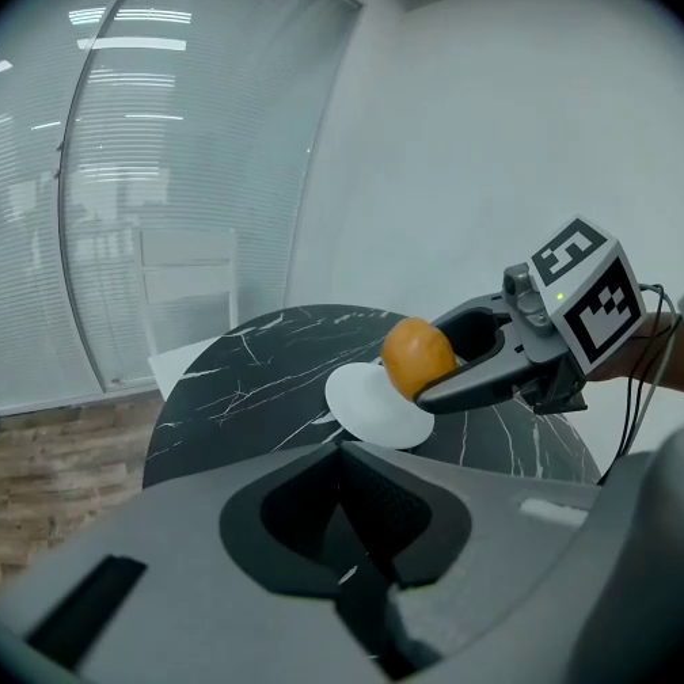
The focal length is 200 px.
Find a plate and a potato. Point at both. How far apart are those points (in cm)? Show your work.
Plate: at (368, 403), depth ≈ 26.5 cm
Potato: at (417, 356), depth ≈ 16.8 cm
Offset across the image ≈ 7.8 cm
Depth offset = 26.5 − 16.8 = 9.7 cm
Straight-line distance = √(offset across the image² + depth offset²) = √(7.8² + 9.7²) = 12.4 cm
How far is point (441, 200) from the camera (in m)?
0.613
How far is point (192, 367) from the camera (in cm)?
24.1
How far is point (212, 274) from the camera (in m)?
0.658
